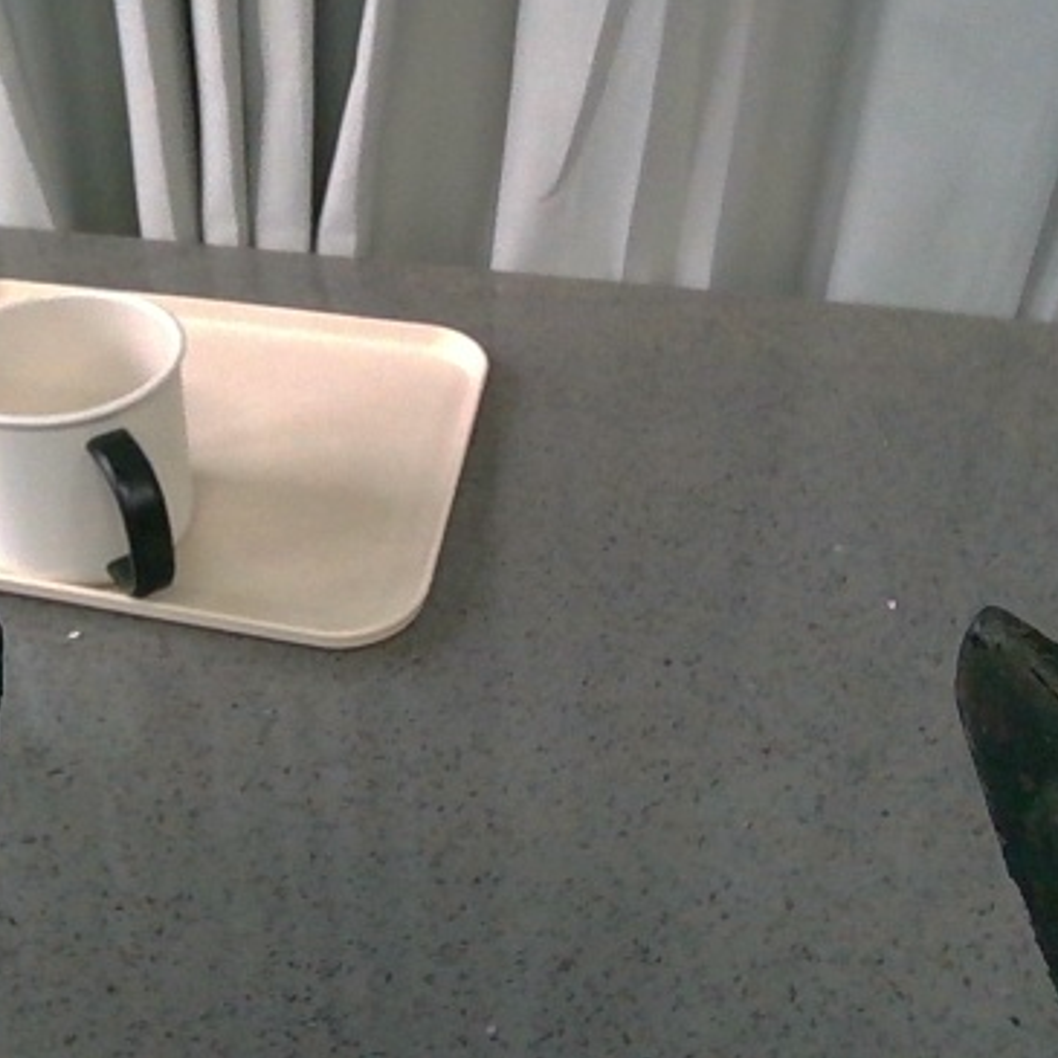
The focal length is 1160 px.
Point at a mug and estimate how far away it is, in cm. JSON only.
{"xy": [59, 468], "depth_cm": 41.3}
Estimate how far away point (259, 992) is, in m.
0.32
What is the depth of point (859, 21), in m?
0.57
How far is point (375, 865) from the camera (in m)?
0.35
